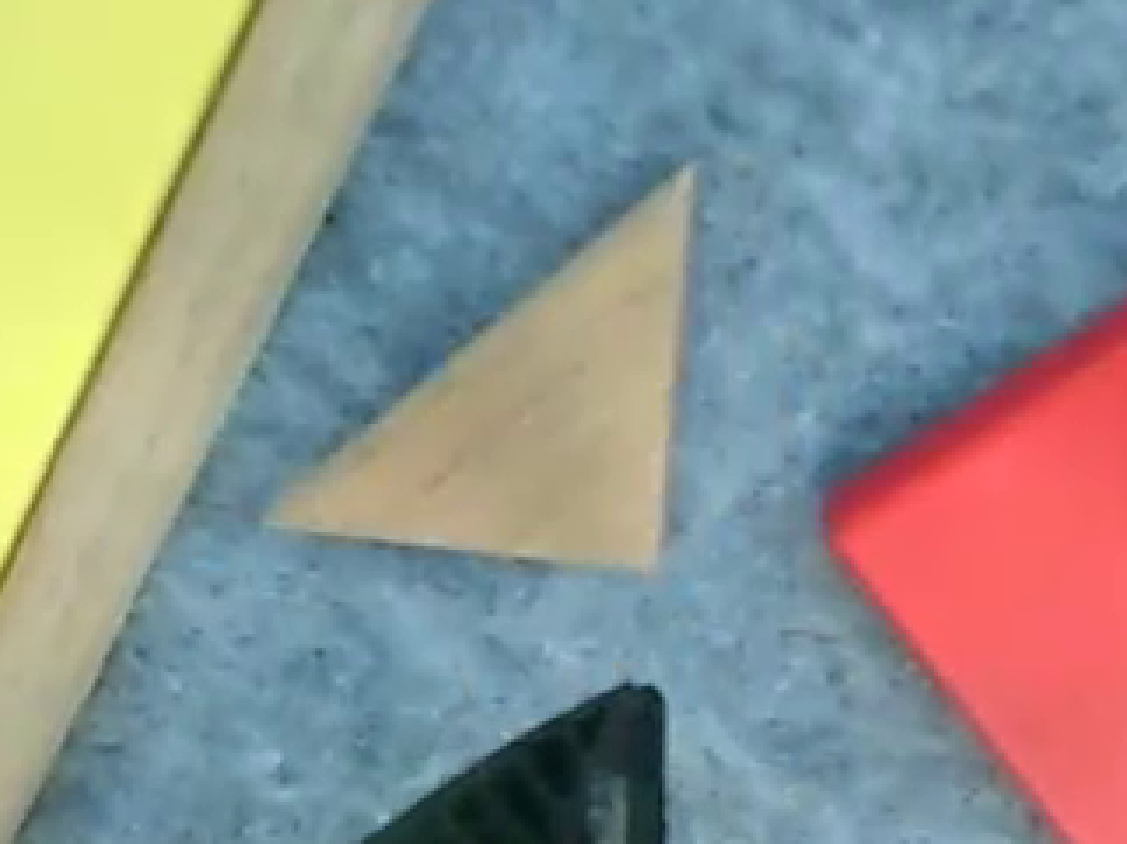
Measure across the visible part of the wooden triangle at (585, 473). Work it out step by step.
Physical span ≈ 2.6 cm
Edges: (473, 337), (655, 558)
Apparent span = √((655 − 473)² + (558 − 337)²) = 286 px
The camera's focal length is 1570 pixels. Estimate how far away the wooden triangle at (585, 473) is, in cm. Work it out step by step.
Distance = focal length × physical span ÷ apparent span = 1570 × 2.6 ÷ 286 = 14.3 cm
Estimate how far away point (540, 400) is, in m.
0.134
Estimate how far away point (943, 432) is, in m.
0.132
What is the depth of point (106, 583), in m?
0.134
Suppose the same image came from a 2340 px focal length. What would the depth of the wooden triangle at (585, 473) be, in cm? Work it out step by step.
Distance = focal length × physical span ÷ apparent span = 2340 × 2.6 ÷ 286 = 21.3 cm
